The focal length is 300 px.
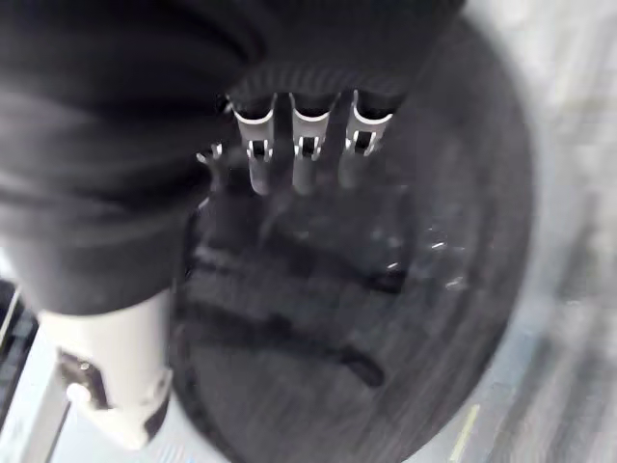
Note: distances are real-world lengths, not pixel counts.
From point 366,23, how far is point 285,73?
0.019 metres

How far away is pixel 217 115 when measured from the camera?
62 millimetres

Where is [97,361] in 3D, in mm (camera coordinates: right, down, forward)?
(-51, 28, 76)

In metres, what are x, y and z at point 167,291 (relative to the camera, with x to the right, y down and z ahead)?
(-0.036, 0.012, 0.082)

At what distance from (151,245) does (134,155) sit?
21 mm

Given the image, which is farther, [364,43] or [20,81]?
[364,43]

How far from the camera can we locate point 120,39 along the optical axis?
0.137 feet

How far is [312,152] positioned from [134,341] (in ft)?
0.369

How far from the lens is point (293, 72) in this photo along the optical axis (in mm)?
67

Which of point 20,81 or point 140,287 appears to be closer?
point 20,81

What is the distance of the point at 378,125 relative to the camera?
122 millimetres

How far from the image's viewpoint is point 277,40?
57mm

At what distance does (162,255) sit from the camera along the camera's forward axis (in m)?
0.070

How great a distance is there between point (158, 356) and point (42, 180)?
2.31 inches

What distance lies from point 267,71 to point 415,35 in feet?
0.110

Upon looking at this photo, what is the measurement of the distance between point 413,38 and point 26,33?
69 mm

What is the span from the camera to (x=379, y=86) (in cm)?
8.2

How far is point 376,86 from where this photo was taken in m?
0.082

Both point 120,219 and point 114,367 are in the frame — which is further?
point 114,367

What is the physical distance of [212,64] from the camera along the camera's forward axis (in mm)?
53

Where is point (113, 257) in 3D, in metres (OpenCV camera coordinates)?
(-0.038, 0.002, 0.062)
